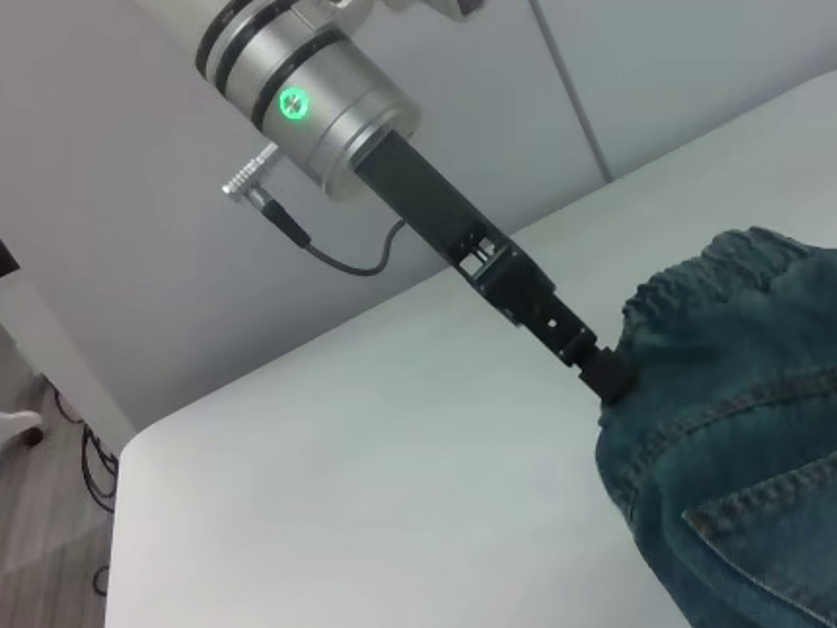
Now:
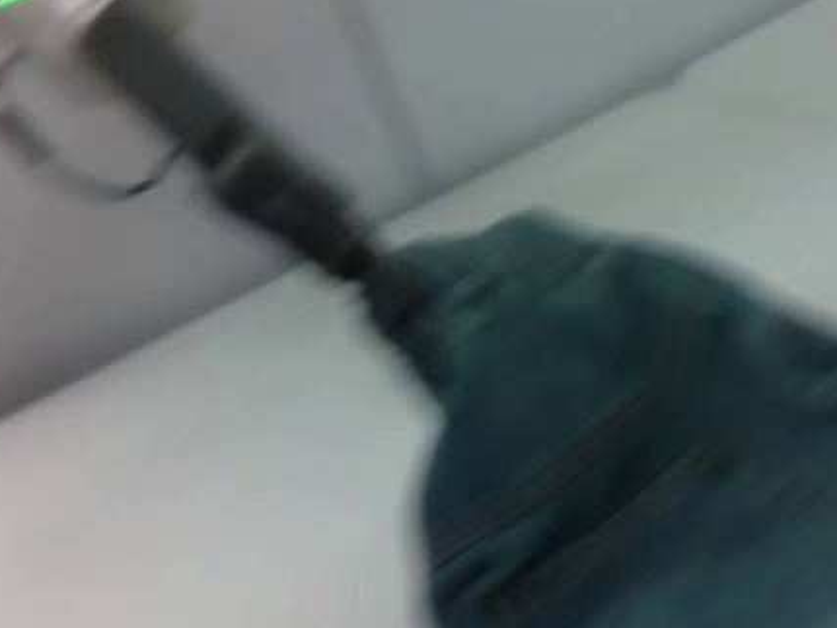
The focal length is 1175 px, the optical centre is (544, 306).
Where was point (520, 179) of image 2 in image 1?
[696, 163]
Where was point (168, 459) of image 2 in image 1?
[377, 429]
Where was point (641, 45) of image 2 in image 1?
[816, 27]
